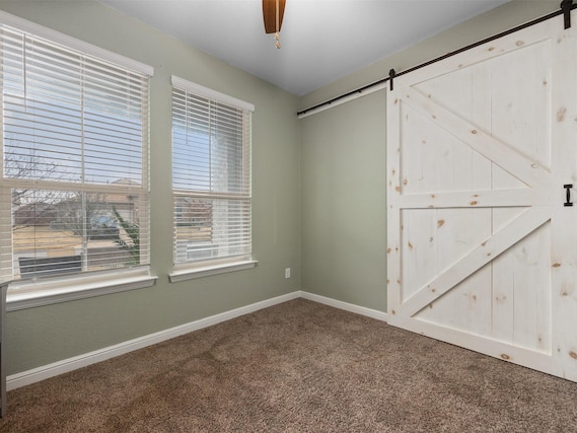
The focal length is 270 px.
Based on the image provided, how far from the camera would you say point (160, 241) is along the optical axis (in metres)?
2.40

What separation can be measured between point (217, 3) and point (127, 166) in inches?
56.2

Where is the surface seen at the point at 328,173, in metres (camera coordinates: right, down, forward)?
(0.47, -0.51, 3.28)

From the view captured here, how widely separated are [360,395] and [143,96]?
9.02 feet

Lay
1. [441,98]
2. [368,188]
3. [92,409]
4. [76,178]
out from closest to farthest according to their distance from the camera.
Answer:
[92,409] < [76,178] < [441,98] < [368,188]

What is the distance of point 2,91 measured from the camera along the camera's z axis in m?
1.71

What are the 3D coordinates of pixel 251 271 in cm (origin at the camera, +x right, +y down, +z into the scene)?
(-41, 62, 310)

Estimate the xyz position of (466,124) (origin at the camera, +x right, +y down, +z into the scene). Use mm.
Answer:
(1444, -746, 2219)

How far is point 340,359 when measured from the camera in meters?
2.09

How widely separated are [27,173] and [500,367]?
11.5 feet

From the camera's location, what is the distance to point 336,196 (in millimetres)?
3204

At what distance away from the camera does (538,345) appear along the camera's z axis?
1.91 meters

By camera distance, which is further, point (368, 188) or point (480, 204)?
point (368, 188)

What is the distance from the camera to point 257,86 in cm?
313

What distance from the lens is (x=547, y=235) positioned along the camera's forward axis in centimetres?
189

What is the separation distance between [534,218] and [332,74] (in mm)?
2338

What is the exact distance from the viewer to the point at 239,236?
3032 millimetres

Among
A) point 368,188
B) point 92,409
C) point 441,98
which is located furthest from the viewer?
point 368,188

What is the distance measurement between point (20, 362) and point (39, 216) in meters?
0.94

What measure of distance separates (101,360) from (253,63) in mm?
2980

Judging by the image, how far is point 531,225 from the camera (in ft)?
6.36

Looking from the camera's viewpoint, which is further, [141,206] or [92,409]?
[141,206]

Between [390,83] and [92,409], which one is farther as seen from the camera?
[390,83]
